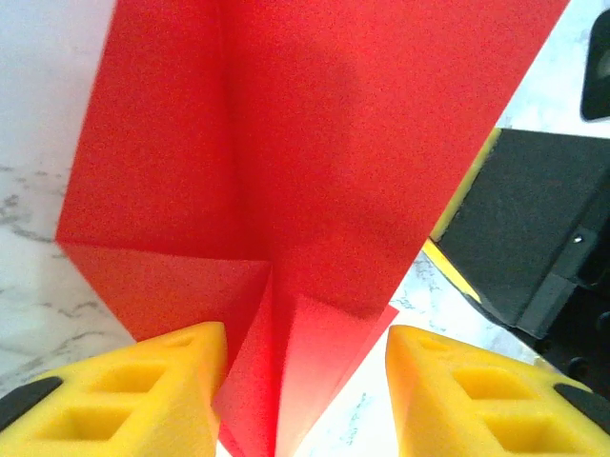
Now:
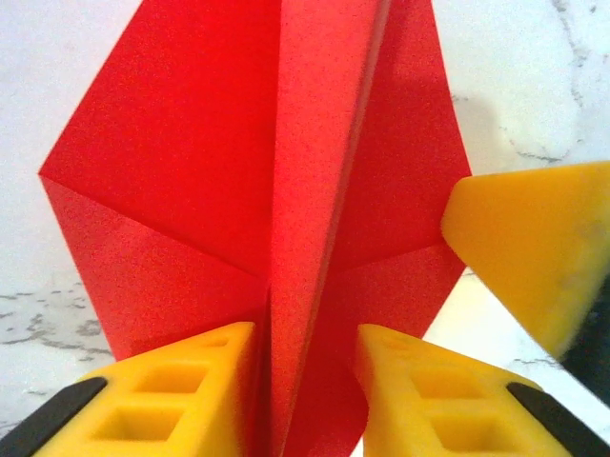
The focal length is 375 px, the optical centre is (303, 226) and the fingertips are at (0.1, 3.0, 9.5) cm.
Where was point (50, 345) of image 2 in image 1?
[21, 234]
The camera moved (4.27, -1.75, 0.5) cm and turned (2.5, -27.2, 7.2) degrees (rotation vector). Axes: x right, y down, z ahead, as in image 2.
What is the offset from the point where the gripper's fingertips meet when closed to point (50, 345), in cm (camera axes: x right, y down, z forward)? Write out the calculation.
In image 1: (21, 234)
Lens distortion: small
With the camera's turn undone = (21, 234) rotated by (-2.5, 27.2, -7.2) degrees = (241, 266)
Disparity in x = 241 - 50 = 191 px
Pixels from centre = 241 - 303 = -62 px
Depth = (focal length * move right - pixels from centre * move ahead) / disparity = (375 * 4.27 - (-62) * 0.5) / 191 = (1601.25 - (-31)) / 191 = 1632.25 / 191 = 8.5 cm
Right of the camera = (x - centre x) * depth / focal length = (50 - 303) * 8.5 / 375 = -5.7 cm
Down from the camera = (y - centre y) * depth / focal length = (345 - 226) * 8.5 / 375 = 2.7 cm
From the fingertips = (right, down, depth) - fingertips = (-5.7, 2.7, 8.5) - (0.1, 3.0, 9.5) = (-5.8, -0.3, -1.0) cm
Between the fingers? no
